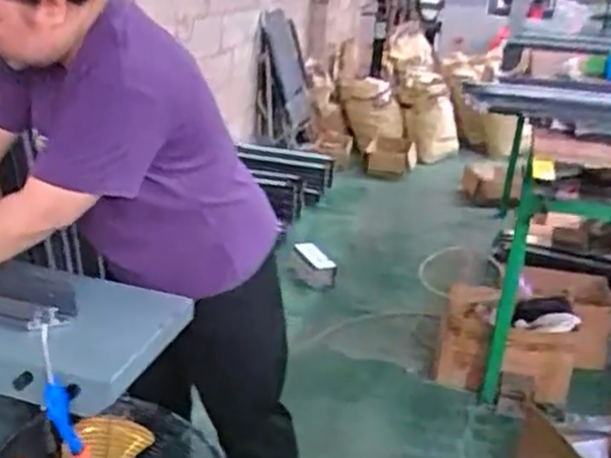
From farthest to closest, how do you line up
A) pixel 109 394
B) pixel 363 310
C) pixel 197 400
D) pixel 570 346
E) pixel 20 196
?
pixel 363 310 > pixel 570 346 > pixel 197 400 > pixel 20 196 > pixel 109 394

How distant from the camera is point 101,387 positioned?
3.332 feet

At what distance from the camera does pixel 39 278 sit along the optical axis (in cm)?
122.0

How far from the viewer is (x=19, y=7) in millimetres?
990

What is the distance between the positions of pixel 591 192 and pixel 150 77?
1.559 metres

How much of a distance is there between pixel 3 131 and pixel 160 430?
615 millimetres

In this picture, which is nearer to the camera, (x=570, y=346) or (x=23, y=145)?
(x=23, y=145)

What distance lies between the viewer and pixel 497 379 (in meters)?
2.324

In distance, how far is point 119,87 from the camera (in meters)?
1.091

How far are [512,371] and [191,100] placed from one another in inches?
61.12

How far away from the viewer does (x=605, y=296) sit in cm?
277.9

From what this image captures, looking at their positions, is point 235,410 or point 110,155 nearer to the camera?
point 110,155

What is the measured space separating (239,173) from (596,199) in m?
1.363

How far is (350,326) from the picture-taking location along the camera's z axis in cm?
277.9

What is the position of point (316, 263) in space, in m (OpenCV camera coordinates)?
(0.040, 0.140, 2.967)

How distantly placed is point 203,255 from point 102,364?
268 millimetres

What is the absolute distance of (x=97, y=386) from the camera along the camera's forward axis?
1014mm

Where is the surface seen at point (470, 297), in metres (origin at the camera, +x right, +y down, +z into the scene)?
(0.538, 0.227, 2.504)

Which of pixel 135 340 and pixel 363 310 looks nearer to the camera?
pixel 135 340

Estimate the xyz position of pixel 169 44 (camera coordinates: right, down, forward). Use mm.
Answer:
(-206, -279, 1121)

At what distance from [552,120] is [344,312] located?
112.9 cm

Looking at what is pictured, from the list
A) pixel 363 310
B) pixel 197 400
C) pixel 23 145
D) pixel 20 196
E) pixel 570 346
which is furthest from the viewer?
pixel 363 310

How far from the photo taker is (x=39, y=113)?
48.57 inches
